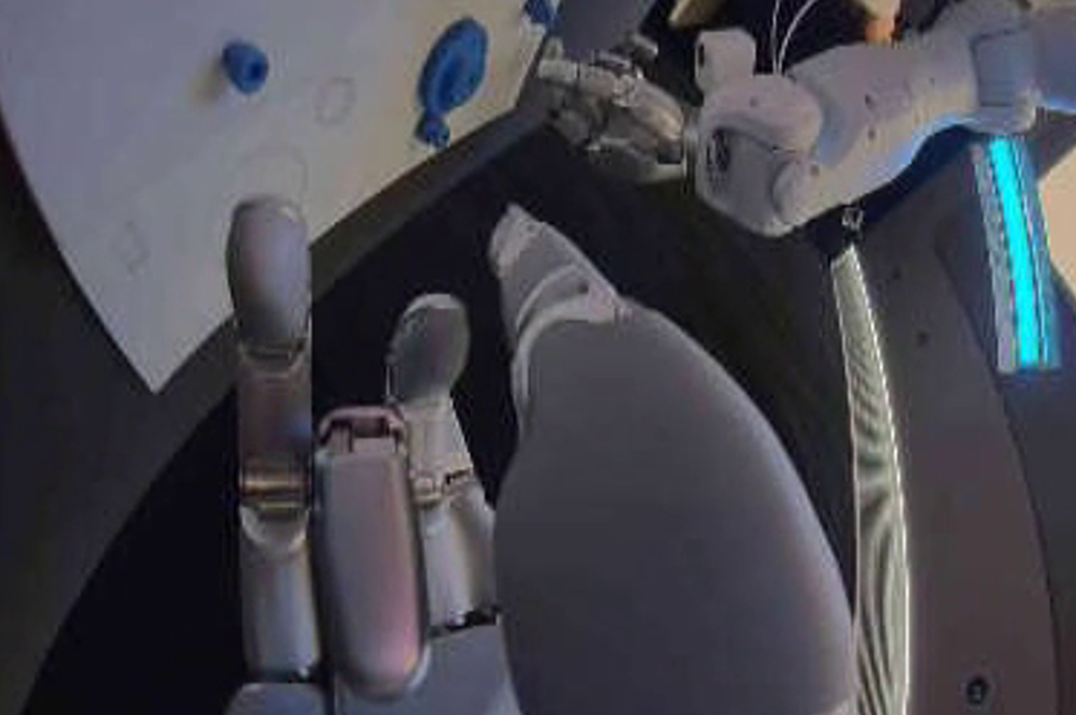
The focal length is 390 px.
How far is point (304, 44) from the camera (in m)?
0.12
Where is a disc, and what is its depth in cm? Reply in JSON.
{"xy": [454, 67], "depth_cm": 21.9}
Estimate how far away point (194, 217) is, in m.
0.13
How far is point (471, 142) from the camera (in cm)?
38.0
